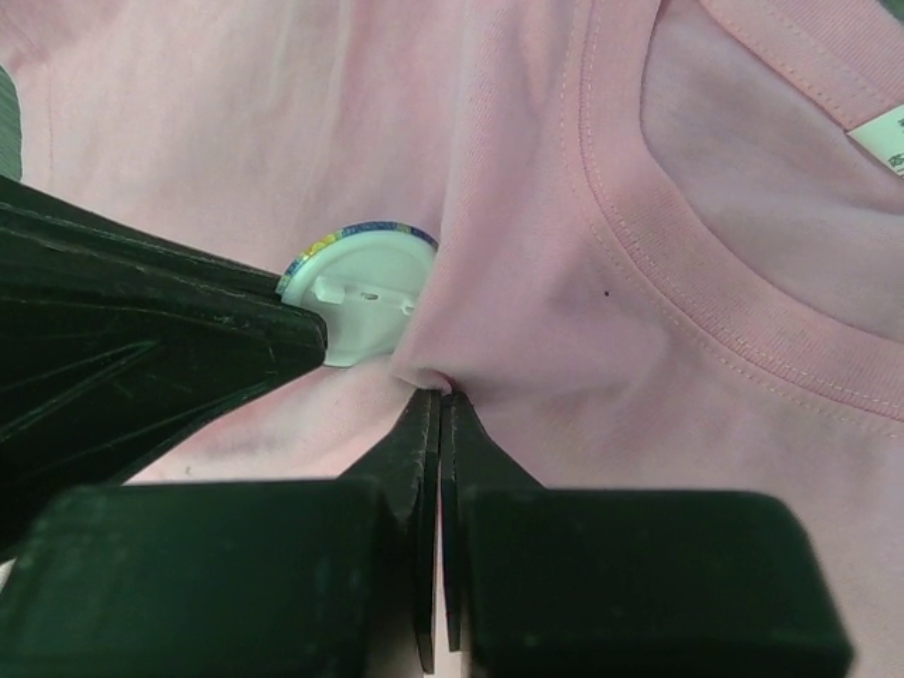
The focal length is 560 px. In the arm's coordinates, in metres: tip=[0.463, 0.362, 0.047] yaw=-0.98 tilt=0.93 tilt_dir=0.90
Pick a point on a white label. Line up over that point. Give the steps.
White label: pixel (880, 134)
Where the gripper would land: (474, 395)
Offset right in the image ≈ 0.102 m
Offset up in the image ≈ 0.065 m
Image right, in the arm's axes = (cos(yaw), sin(yaw)) = (cos(-0.98), sin(-0.98)) = (0.557, -0.830)
Image up, in the arm's axes = (-sin(yaw), cos(yaw)) = (0.830, 0.557)
Move = offset right × image right + offset up × image up = 0.102 × (0.557, -0.830) + 0.065 × (0.830, 0.557) = (0.111, -0.048) m
Goal = tip + move = (0.463, 0.362) + (0.111, -0.048) = (0.574, 0.314) m
Distance to move = √(0.111² + (-0.048)²) = 0.121 m
Already lined up (within 0.02 m)? 0.121 ≥ 0.02, so no
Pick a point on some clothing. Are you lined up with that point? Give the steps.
Clothing: pixel (660, 304)
Where the gripper would land: (474, 395)
Offset right in the image ≈ 0.054 m
Offset up in the image ≈ 0.027 m
Image right, in the arm's axes = (cos(yaw), sin(yaw)) = (cos(-0.98), sin(-0.98)) = (0.557, -0.830)
Image up, in the arm's axes = (-sin(yaw), cos(yaw)) = (0.830, 0.557)
Move = offset right × image right + offset up × image up = 0.054 × (0.557, -0.830) + 0.027 × (0.830, 0.557) = (0.052, -0.030) m
Goal = tip + move = (0.463, 0.362) + (0.052, -0.030) = (0.515, 0.332) m
Distance to move = √(0.052² + (-0.030)²) = 0.060 m
Lined up (within 0.02 m)? 0.060 ≥ 0.02, so no
